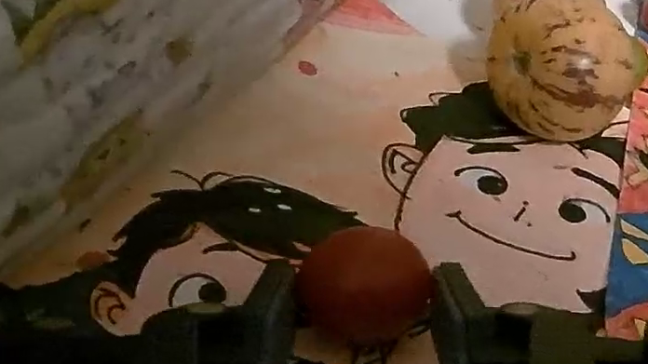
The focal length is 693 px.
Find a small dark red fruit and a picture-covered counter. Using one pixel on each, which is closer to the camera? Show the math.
Small dark red fruit: at (363, 282), depth ~ 15.4 cm
Picture-covered counter: at (505, 215), depth ~ 21.4 cm
Depths: 15.4 < 21.4
Closer to the camera: small dark red fruit
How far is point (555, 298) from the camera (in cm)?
18.6
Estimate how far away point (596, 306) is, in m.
0.183
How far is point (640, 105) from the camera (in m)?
0.277
